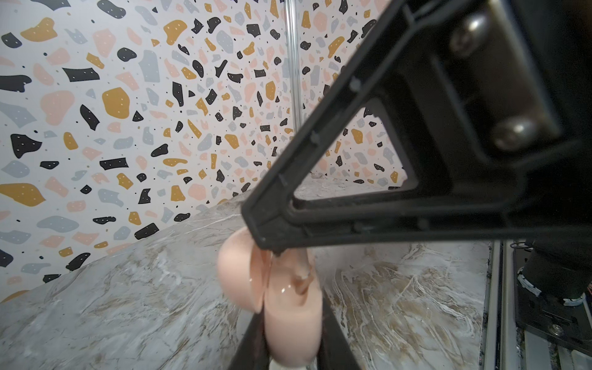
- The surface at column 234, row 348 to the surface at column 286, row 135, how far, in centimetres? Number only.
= 78.5
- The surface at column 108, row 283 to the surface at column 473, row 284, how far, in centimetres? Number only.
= 72.0
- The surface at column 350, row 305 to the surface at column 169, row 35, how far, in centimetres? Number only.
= 72.8
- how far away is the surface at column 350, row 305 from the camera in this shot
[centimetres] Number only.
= 35.0
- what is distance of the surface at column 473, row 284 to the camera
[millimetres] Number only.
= 368
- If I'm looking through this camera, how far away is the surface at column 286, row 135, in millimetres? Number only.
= 940
